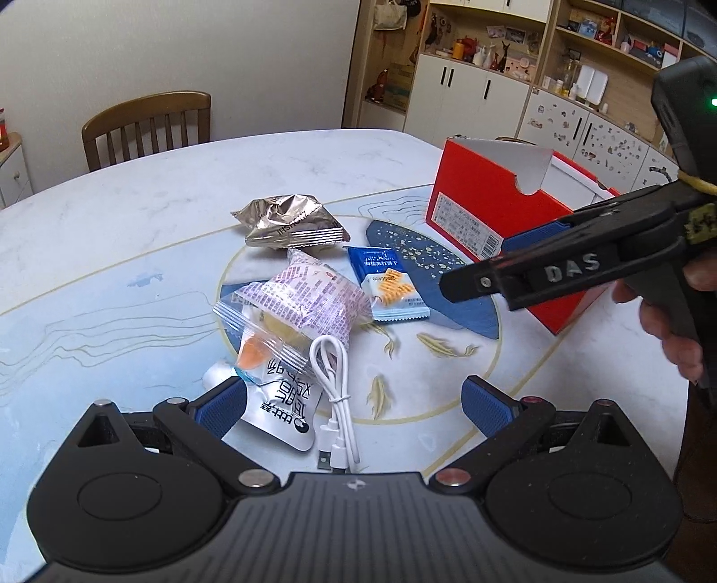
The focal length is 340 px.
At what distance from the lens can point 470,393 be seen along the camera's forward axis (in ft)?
0.432

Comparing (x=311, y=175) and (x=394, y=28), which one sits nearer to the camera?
(x=311, y=175)

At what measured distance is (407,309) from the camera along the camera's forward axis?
264 millimetres

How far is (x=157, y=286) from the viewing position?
25.3cm

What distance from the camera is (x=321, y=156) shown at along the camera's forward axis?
51.4cm

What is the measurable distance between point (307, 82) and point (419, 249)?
1.144 m

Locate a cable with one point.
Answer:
(333, 394)

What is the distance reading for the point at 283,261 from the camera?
300mm

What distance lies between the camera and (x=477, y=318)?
0.283 meters

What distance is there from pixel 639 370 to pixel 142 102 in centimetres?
128.7

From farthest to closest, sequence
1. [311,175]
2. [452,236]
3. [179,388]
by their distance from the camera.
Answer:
[311,175], [452,236], [179,388]

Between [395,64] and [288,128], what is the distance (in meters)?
1.879

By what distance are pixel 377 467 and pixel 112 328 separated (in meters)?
0.220

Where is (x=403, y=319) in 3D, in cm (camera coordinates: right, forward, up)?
(3.8, 26.2, -1.6)

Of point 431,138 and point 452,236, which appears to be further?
point 431,138

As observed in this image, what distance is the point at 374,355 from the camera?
23.7cm

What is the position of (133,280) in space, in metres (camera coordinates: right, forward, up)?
(-0.199, 0.254, 0.017)

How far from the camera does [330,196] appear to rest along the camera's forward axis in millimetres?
411
